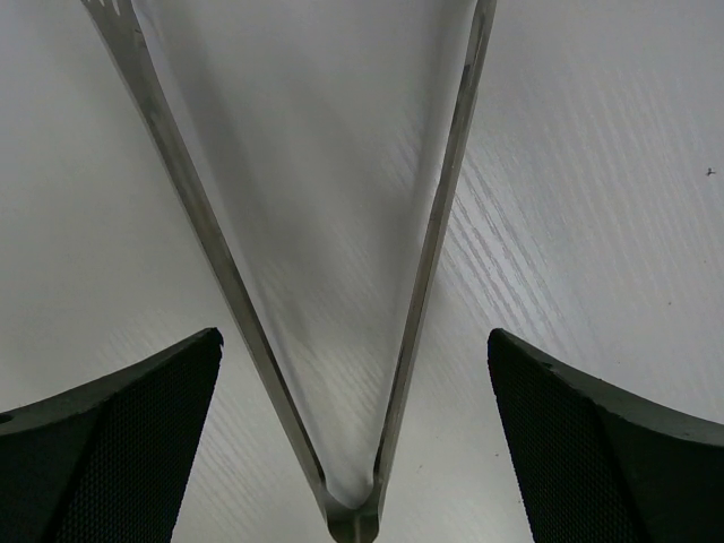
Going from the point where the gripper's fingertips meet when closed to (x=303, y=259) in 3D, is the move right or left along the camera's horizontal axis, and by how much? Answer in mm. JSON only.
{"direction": "left", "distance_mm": 19}

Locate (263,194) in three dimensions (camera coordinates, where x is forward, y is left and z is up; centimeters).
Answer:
(16.8, 3.7, 3.1)

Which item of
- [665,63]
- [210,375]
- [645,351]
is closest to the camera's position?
[210,375]

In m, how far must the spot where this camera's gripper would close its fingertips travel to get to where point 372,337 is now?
0.037

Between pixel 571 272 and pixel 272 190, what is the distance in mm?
125

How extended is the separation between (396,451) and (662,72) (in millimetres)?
186

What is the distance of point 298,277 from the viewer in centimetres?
17.7

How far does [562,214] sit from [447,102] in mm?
64

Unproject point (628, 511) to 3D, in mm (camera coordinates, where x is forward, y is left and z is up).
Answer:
(72, -44, -39)

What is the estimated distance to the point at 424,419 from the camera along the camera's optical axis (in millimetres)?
196

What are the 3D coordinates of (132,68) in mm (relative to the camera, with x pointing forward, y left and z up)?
(155, 81, 73)

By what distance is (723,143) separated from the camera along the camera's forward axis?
0.170 metres

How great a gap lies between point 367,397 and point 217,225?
0.311ft

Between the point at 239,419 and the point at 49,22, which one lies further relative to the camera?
the point at 239,419

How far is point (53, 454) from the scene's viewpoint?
0.068 m

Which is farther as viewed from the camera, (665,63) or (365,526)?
(365,526)

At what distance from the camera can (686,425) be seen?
0.245 feet

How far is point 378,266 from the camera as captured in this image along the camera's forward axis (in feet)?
0.581

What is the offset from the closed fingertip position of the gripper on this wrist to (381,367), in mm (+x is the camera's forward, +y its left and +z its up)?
(39, -12, -19)

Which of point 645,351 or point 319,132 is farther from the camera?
point 645,351

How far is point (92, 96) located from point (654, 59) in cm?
20.5

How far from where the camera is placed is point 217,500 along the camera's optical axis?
0.662 ft

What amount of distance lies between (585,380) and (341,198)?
0.106m

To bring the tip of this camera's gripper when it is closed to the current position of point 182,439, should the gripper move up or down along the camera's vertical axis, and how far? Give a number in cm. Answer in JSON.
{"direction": "down", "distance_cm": 2.4}

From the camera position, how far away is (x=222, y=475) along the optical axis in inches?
7.82

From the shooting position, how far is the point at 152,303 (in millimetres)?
177

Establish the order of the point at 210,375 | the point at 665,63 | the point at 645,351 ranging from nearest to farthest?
the point at 210,375 → the point at 665,63 → the point at 645,351
